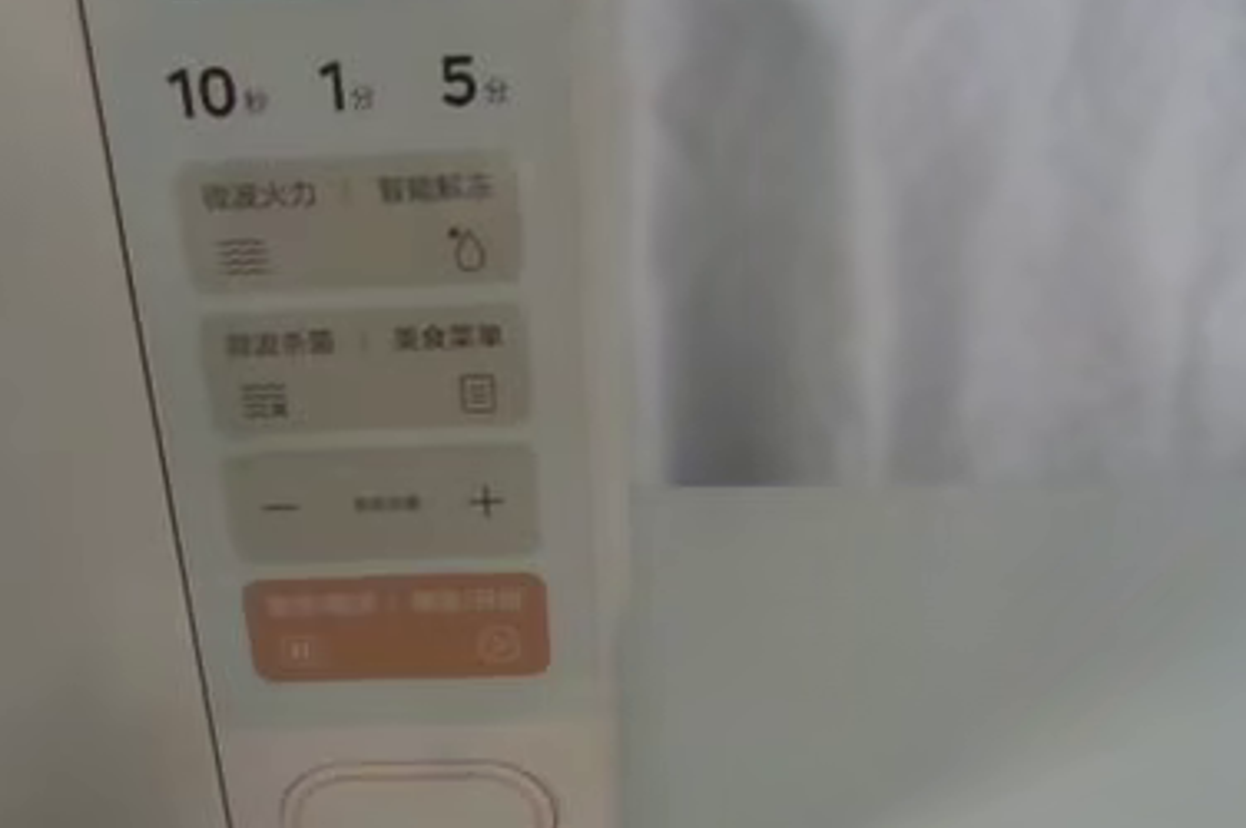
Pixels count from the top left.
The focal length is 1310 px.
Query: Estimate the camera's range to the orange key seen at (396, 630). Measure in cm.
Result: 25.4 cm
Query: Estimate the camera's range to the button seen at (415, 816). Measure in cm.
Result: 27.3 cm
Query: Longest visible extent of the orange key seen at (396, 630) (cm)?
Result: 5.9 cm
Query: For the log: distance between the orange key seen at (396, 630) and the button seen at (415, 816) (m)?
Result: 0.045 m
